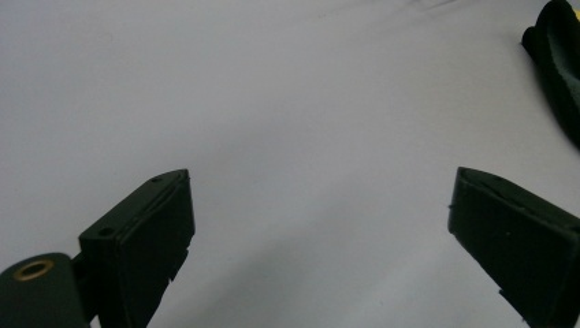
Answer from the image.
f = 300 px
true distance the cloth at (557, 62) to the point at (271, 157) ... 25.4 centimetres
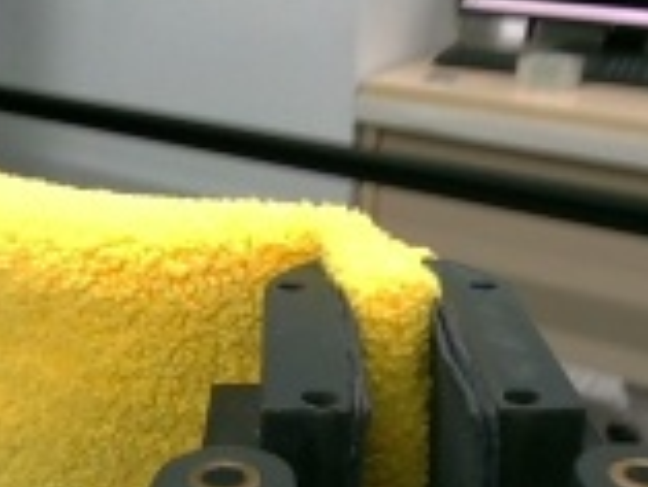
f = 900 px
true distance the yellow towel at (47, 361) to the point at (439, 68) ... 152.0 centimetres
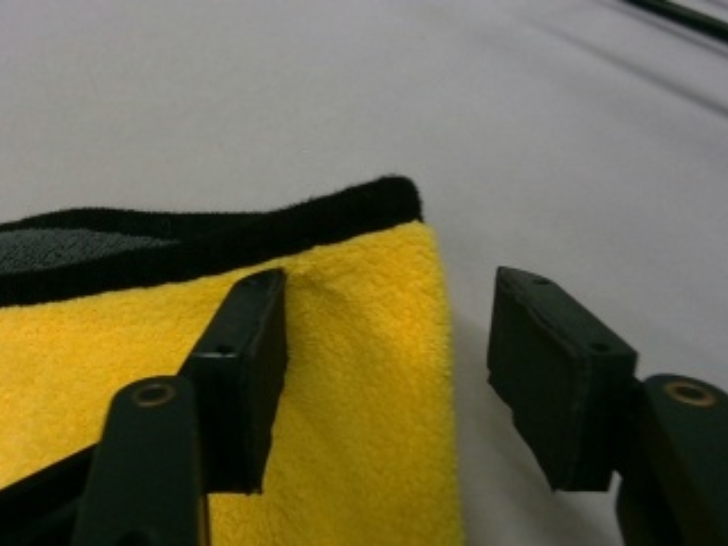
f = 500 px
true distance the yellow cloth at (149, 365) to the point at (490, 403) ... 7.6 centimetres
